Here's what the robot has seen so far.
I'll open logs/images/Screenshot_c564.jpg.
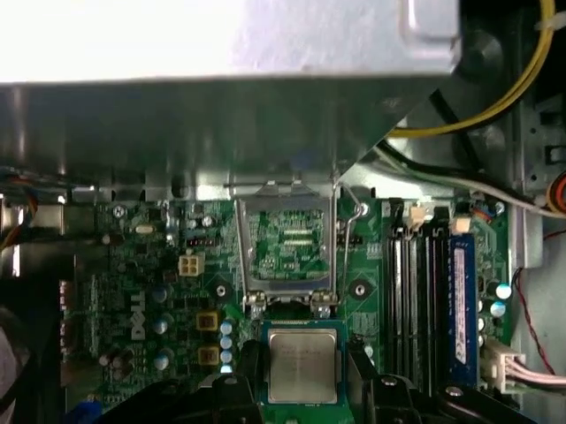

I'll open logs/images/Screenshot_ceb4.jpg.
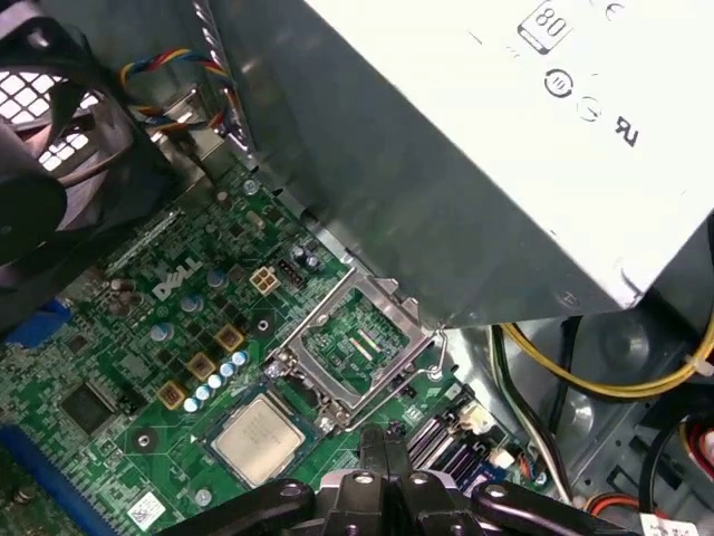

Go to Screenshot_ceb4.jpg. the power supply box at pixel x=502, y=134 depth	0.089 metres.
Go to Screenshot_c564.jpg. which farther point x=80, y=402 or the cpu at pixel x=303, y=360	Point x=80, y=402.
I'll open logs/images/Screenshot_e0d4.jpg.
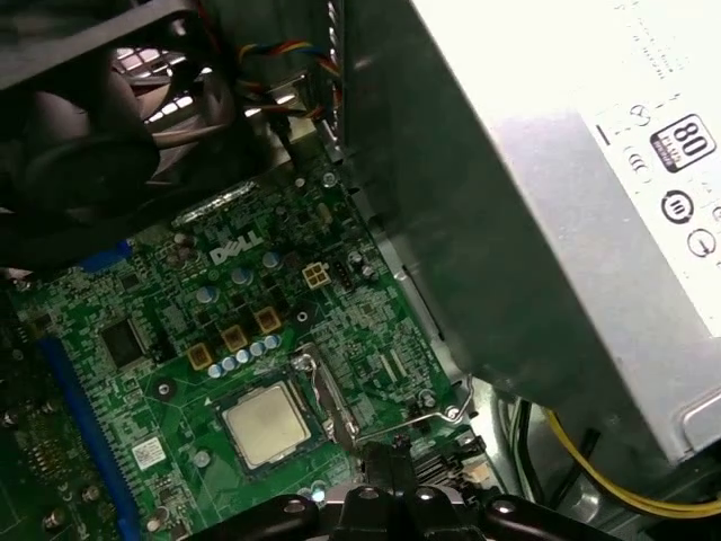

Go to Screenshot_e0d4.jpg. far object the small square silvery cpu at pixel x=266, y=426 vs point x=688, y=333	The small square silvery cpu at pixel x=266, y=426.
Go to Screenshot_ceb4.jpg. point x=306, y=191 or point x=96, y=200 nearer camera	Point x=96, y=200.
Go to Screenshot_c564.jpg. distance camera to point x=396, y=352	0.185 metres.
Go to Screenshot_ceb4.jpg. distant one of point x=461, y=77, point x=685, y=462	Point x=685, y=462.
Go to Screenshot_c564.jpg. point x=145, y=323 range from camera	0.192 metres.
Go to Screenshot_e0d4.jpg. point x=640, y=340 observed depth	0.083 metres.
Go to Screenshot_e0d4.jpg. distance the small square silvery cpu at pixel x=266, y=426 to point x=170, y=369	0.055 metres.
